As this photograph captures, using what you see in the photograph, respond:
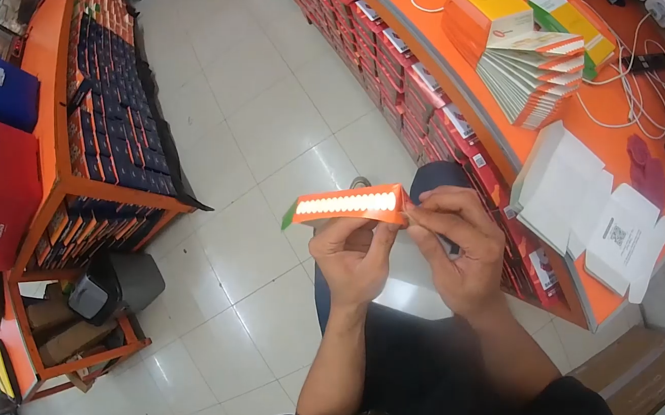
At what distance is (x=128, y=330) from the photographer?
131.9 centimetres

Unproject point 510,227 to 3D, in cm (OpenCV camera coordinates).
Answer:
(34.9, 3.6, 54.1)

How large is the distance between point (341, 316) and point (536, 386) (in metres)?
0.260

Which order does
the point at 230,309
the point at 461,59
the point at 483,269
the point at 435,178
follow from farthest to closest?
1. the point at 230,309
2. the point at 435,178
3. the point at 461,59
4. the point at 483,269

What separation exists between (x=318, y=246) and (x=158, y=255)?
1.502 meters

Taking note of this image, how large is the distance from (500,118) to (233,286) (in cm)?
125.3

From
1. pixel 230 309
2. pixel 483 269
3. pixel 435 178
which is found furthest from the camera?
pixel 230 309

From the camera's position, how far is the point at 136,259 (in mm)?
1445

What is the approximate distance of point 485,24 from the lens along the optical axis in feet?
1.137

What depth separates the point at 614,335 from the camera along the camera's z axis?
94.4 centimetres

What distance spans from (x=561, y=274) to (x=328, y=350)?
0.415 meters

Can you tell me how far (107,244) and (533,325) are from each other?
2.002 meters

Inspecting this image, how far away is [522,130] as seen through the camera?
16.50 inches

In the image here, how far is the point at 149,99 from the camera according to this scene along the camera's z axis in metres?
1.416

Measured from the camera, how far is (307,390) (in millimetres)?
351

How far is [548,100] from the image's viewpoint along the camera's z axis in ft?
1.084

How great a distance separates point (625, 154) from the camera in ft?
1.263

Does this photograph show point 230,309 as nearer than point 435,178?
No

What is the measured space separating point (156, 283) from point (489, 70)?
1700 millimetres

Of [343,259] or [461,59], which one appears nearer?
[343,259]

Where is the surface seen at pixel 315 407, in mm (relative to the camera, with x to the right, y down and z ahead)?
(-26, 256, 341)

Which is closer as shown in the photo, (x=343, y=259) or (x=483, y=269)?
(x=483, y=269)

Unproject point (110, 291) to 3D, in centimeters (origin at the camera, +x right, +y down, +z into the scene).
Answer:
(-96.4, 34.1, 105.6)
